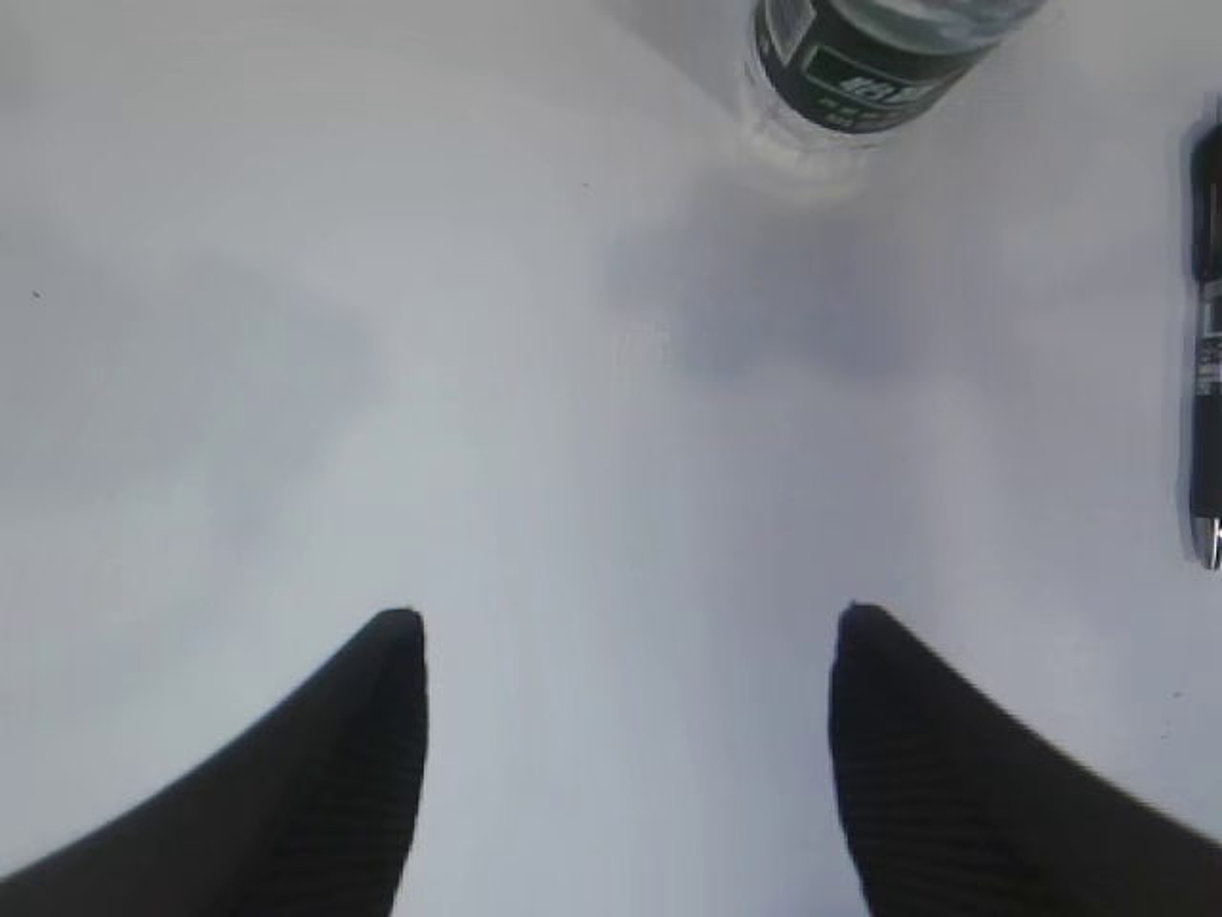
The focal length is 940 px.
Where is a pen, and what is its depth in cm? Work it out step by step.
Pixel: (1207, 157)
Edge pixels: (1205, 136), (1205, 564)
Size in pixels = 564 - 136 = 428 px
Actual size ≈ 12.7 cm
Depth = focal length · actual size / size in pixels = 940 · 12.7 / 428 = 27.9 cm
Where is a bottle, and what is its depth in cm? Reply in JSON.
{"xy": [842, 71], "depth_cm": 21.9}
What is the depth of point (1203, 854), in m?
0.07
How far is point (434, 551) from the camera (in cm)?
27.0
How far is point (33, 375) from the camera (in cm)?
26.4
